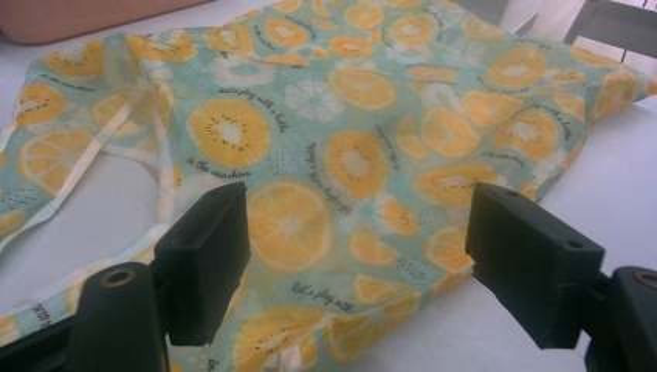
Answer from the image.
### How far does the camera sit from point column 182, row 96? Round it.
20 cm

### Which is nearer in depth, point column 285, row 223 or point column 138, row 82?
Point column 285, row 223

### What's the camera depth reading for point column 361, row 213? Round it.
20 cm

### Find the distance between point column 468, row 194 and the camera. Round it.
21 cm

### In three-dimensional space, how far apart are point column 182, row 96 and point column 209, row 62? Round it.
4 cm

